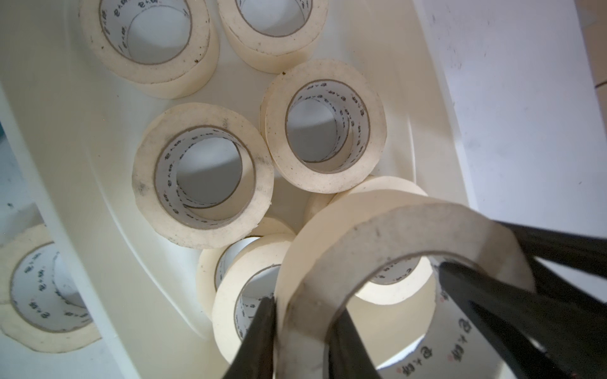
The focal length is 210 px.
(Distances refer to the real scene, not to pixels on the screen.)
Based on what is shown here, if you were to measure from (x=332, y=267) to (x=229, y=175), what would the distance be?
0.204m

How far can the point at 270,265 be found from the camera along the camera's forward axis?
0.608 ft

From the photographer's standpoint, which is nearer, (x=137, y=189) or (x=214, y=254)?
(x=137, y=189)

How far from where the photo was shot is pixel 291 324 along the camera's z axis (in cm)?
6.9

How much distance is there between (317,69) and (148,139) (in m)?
0.152

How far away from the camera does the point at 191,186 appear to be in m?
0.239

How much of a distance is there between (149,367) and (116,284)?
6.6 centimetres

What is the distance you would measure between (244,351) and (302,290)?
24 mm

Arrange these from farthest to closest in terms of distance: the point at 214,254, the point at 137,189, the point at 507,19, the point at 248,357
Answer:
1. the point at 507,19
2. the point at 214,254
3. the point at 137,189
4. the point at 248,357

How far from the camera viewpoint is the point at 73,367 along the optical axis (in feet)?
0.748

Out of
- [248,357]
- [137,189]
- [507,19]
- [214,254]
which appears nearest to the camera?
[248,357]

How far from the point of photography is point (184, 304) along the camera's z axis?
244 mm

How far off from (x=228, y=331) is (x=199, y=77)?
23.1cm

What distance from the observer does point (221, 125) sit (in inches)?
6.97

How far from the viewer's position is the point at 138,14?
0.742ft

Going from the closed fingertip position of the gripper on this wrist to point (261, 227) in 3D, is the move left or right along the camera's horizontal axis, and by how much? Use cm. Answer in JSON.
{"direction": "left", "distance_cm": 4.2}

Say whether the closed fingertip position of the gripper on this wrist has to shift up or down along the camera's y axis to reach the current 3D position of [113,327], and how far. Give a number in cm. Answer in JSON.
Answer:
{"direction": "down", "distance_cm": 4.4}

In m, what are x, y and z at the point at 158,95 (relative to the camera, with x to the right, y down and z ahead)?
(-0.151, -0.092, 0.222)

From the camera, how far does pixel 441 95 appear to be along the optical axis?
21.0cm

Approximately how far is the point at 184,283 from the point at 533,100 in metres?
0.533

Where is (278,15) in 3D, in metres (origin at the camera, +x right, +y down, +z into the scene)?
(-0.028, -0.190, 0.248)

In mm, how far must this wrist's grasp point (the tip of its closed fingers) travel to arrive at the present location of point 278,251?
94

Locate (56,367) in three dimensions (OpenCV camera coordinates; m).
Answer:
(-0.263, 0.179, 0.226)

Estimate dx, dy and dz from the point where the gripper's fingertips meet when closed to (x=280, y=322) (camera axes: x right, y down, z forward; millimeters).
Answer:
(-8, -7, -22)

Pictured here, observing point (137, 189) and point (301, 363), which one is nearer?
point (301, 363)

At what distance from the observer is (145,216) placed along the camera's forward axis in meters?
0.170

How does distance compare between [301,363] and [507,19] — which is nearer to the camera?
[301,363]
